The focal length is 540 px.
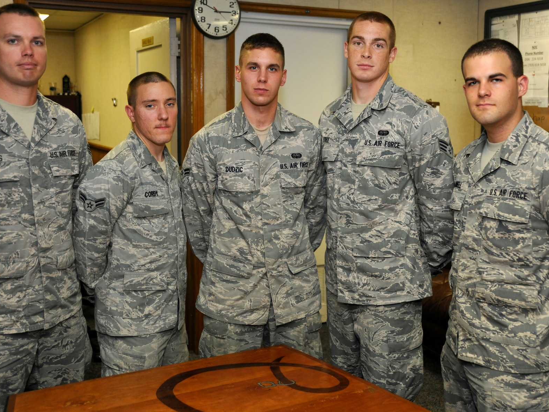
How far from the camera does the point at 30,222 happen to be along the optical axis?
2.16 meters

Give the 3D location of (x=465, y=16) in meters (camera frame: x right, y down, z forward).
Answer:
(1.75, -1.74, 5.00)

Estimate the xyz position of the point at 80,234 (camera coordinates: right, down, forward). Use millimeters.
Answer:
(-793, 116, 2202)

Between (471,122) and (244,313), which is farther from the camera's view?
(471,122)

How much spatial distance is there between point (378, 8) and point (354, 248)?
9.74 feet

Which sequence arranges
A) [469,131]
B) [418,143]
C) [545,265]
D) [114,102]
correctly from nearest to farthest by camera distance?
[545,265] → [418,143] → [469,131] → [114,102]

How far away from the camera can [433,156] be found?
2.23m

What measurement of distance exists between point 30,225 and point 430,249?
5.44ft

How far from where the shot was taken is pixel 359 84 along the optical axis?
240cm

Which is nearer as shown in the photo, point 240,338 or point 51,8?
point 240,338

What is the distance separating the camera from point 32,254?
2.16 metres

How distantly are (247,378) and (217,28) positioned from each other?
287cm

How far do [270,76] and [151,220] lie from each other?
80 cm

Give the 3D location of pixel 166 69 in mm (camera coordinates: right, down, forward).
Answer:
(-846, -1066, 4209)

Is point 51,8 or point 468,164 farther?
point 51,8

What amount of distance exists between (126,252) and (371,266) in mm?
1018

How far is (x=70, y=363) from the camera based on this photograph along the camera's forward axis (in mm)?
2315

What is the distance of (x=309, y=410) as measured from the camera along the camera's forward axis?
5.02 ft

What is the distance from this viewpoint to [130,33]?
527 centimetres

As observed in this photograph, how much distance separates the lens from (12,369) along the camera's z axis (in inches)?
83.9

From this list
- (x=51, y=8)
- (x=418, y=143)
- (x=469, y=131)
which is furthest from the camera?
(x=469, y=131)

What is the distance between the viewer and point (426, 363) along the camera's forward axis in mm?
3920

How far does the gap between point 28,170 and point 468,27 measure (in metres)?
4.25
